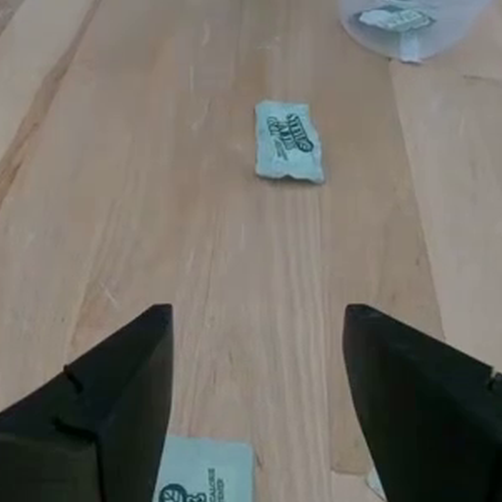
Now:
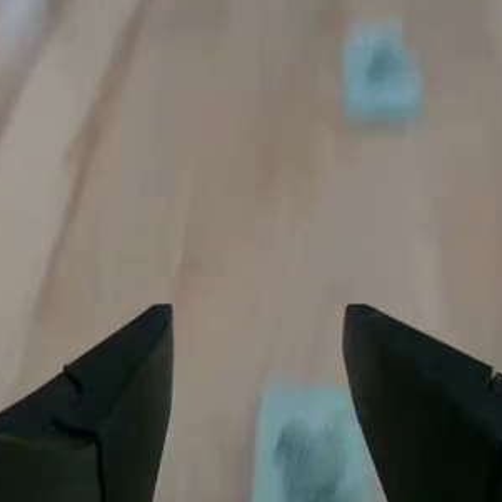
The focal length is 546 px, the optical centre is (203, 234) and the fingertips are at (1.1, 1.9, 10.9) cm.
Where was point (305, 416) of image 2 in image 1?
[193, 469]
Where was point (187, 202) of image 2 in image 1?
[97, 244]
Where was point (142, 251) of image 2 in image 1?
[47, 290]
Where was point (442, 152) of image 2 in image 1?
[338, 218]
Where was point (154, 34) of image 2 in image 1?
[80, 77]
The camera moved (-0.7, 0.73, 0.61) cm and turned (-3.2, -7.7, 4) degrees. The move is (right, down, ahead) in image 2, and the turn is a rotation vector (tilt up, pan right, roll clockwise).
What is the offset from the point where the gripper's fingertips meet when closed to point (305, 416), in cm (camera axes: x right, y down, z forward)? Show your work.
Same point in image 1: (193, 469)
Lens distortion: small
Without the rotation = (193, 469) rotated by (3.2, 7.7, -4) degrees = (281, 433)
Parallax in x = 281 - 305 = -24 px
Pixels from centre = 281 - 203 = 78 px
Depth = (focal length * move right - pixels from centre * move ahead) / parallax = (546 * (-0.7) - 78 * 0.61) / (-24) = (-382.2 - 47.58) / (-24) = -429.78 / (-24) = 17.9 cm
Right of the camera = (x - centre x) * depth / focal length = (305 - 203) * 17.9 / 546 = 3.3 cm
Down from the camera = (y - centre y) * depth / focal length = (416 - 234) * 17.9 / 546 = 6.0 cm
From the fingertips = (right, down, depth) - fingertips = (3.3, 6.0, 17.9) - (1.1, 1.9, 10.9) = (2.2, 4.1, 7.0) cm
Between the fingers? no
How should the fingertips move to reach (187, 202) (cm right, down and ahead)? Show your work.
Same point in image 1: (97, 244)
Lens distortion: small
Without the rotation = (97, 244) rotated by (3.2, 7.7, -4) degrees = (171, 218)
Parallax in x = 171 - 187 = -16 px
Pixels from centre = 171 - 203 = -32 px
Depth = (focal length * move right - pixels from centre * move ahead) / parallax = (546 * (-0.7) - (-32) * 0.61) / (-16) = (-382.2 - (-19.52)) / (-16) = -362.68 / (-16) = 22.7 cm
Right of the camera = (x - centre x) * depth / focal length = (187 - 203) * 22.7 / 546 = -0.7 cm
Down from the camera = (y - centre y) * depth / focal length = (202 - 234) * 22.7 / 546 = -1.3 cm
From the fingertips = (right, down, depth) - fingertips = (-0.7, -1.3, 22.7) - (1.1, 1.9, 10.9) = (-1.8, -3.2, 11.8) cm
Between the fingers? no
